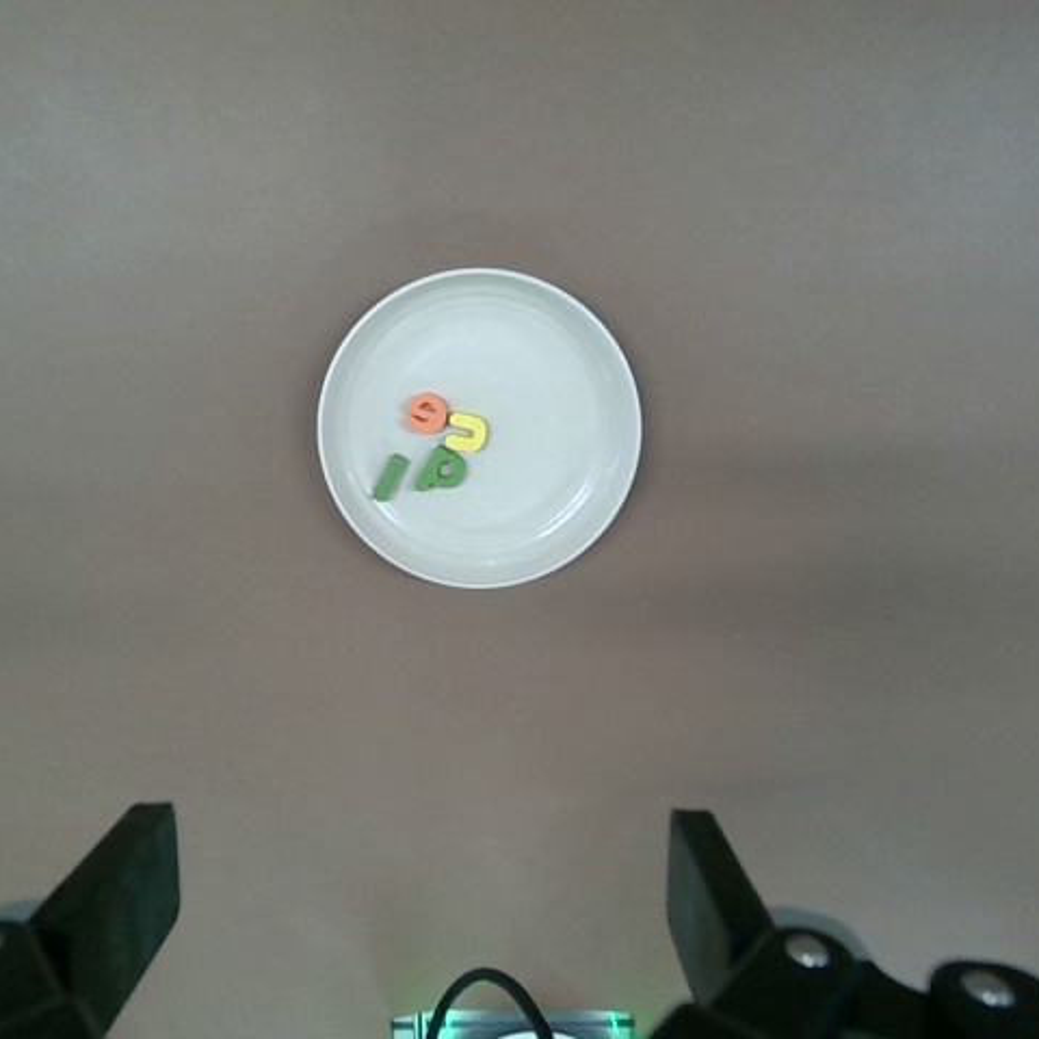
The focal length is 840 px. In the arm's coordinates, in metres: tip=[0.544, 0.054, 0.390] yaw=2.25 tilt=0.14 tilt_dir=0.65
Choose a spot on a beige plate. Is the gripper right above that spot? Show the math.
Beige plate: at (544, 464)
Spot straight below the gripper: (465, 463)
Offset right in the image ≈ 0.051 m
Offset up in the image ≈ -0.002 m
Image right, in the arm's axes = (cos(yaw), sin(yaw)) = (cos(2.25), sin(2.25)) = (-0.628, 0.778)
Image up, in the arm's axes = (-sin(yaw), cos(yaw)) = (-0.778, -0.628)
Move = offset right * image right + offset up * image up = 0.051 * (-0.628, 0.778) + (-0.002) * (-0.778, -0.628) = (-0.030, 0.041) m
Goal = tip + move = (0.544, 0.054) + (-0.030, 0.041) = (0.514, 0.095) m
Length of the move = sqrt((-0.030)^2 + 0.041^2) = 0.051 m
Lined up (within 0.02 m)? 0.051 >= 0.02, so no
